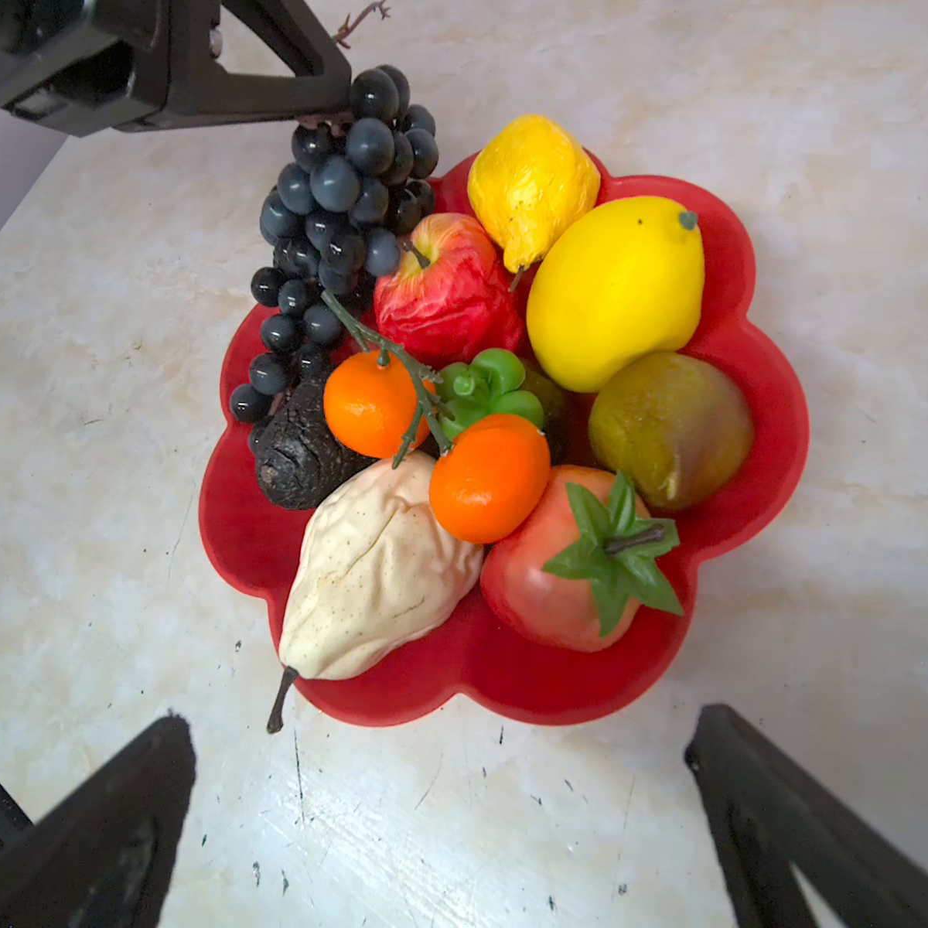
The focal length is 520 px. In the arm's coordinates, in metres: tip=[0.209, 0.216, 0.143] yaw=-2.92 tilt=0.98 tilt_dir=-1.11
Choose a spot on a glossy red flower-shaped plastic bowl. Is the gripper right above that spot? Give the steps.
Glossy red flower-shaped plastic bowl: at (537, 684)
Spot straight below the gripper: (558, 739)
Error right in the picture ≈ 0.000 m
Error up in the picture ≈ 0.015 m
Picture right, in the arm's axes = (cos(yaw), sin(yaw)) = (cos(-2.92), sin(-2.92)) = (-0.976, -0.220)
Picture up, in the arm's axes = (-sin(yaw), cos(yaw)) = (0.220, -0.976)
Move = error right * picture right + error up * picture up = 0.000 * (-0.976, -0.220) + 0.015 * (0.220, -0.976) = (0.003, -0.015) m
Goal = tip + move = (0.209, 0.216) + (0.003, -0.015) = (0.212, 0.201) m
Distance to move = sqrt(0.003^2 + (-0.015)^2) = 0.015 m
Lined up (within 0.02 m)? 0.015 < 0.02, so yes
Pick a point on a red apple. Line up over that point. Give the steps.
Red apple: at (444, 304)
Spot straight below the gripper: (558, 739)
Error right in the picture ≈ -0.025 m
Error up in the picture ≈ 0.157 m
Picture right, in the arm's axes = (cos(yaw), sin(yaw)) = (cos(-2.92), sin(-2.92)) = (-0.976, -0.220)
Picture up, in the arm's axes = (-sin(yaw), cos(yaw)) = (0.220, -0.976)
Move = error right * picture right + error up * picture up = -0.025 * (-0.976, -0.220) + 0.157 * (0.220, -0.976) = (0.059, -0.148) m
Goal = tip + move = (0.209, 0.216) + (0.059, -0.148) = (0.268, 0.068) m
Distance to move = sqrt(0.059^2 + (-0.148)^2) = 0.159 m
Lined up to begin with (within 0.02 m)? 0.159 >= 0.02, so no
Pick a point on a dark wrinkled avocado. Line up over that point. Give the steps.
Dark wrinkled avocado: at (305, 462)
Spot straight below the gripper: (558, 739)
Error right in the picture ≈ -0.084 m
Error up in the picture ≈ 0.094 m
Picture right, in the arm's axes = (cos(yaw), sin(yaw)) = (cos(-2.92), sin(-2.92)) = (-0.976, -0.220)
Picture up, in the arm's axes = (-sin(yaw), cos(yaw)) = (0.220, -0.976)
Move = error right * picture right + error up * picture up = -0.084 * (-0.976, -0.220) + 0.094 * (0.220, -0.976) = (0.103, -0.073) m
Goal = tip + move = (0.209, 0.216) + (0.103, -0.073) = (0.312, 0.143) m
Distance to move = sqrt(0.103^2 + (-0.073)^2) = 0.126 m
Lined up to begin with (within 0.02 m)? 0.126 >= 0.02, so no
